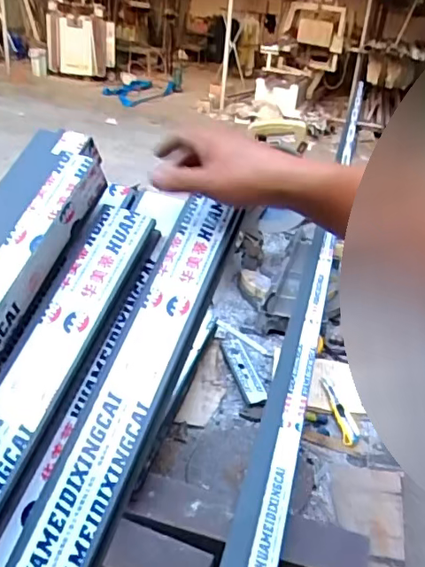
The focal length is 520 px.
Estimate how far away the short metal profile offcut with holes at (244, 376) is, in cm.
124.0
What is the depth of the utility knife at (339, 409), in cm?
115.1
